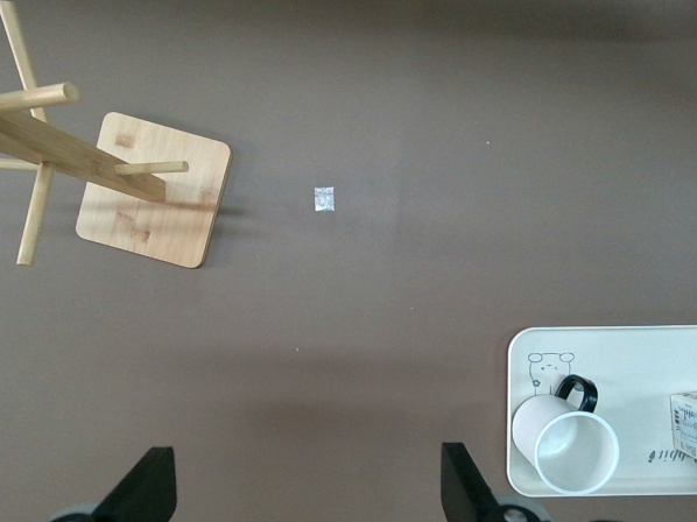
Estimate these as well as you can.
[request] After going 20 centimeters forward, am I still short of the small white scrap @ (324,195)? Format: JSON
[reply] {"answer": true}
